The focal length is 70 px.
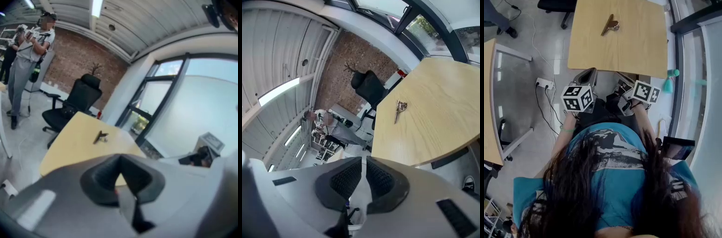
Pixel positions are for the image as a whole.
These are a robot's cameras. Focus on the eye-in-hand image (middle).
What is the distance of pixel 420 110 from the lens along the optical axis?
0.26 metres

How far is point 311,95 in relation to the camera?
2841 millimetres

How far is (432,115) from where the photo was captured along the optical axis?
0.649 ft

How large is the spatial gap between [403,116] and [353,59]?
269.0cm

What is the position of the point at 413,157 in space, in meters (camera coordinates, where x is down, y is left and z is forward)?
(0.121, -0.167, 0.191)

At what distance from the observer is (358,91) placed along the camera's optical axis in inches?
51.72

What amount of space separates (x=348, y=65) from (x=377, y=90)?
192.0 centimetres

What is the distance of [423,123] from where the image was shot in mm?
220

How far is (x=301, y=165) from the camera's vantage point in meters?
3.60

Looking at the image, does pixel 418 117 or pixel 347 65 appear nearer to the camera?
pixel 418 117

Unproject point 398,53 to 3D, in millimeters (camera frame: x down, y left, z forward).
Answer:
(-1178, -654, 990)

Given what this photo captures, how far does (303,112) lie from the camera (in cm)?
330.6

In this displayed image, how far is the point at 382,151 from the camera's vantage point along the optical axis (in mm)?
342

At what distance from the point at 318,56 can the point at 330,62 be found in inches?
19.81

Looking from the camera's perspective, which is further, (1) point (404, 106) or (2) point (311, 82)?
(2) point (311, 82)

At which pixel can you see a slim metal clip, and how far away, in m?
[400,110], 0.368 m

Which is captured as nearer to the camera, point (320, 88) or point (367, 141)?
point (367, 141)

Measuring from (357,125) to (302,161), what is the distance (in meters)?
4.39
